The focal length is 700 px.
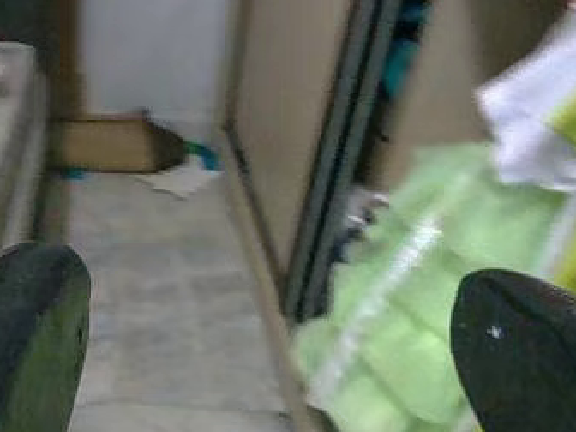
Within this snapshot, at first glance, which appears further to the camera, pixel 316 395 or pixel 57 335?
pixel 316 395

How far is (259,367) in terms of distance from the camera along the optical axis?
48.67 inches

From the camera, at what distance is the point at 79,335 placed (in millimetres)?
96

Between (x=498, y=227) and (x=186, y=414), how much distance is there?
1.981 feet

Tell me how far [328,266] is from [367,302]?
32.6cm

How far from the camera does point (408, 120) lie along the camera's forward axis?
3.633ft

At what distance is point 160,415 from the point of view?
1.094 m

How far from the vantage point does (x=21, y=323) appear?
7.3 cm

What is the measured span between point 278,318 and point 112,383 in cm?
34.5

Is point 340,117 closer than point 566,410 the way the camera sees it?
No

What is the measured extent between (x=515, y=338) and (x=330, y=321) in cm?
89.3

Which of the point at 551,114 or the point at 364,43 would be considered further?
the point at 364,43

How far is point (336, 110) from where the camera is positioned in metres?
1.093

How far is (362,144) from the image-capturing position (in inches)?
44.39

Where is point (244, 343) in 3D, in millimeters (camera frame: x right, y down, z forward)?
(-80, 238, 1281)

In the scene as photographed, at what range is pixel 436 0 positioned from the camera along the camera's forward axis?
1.035m

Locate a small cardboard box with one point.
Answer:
(103, 144)

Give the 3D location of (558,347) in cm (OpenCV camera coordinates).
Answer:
(2.9, 1.4, 7.7)
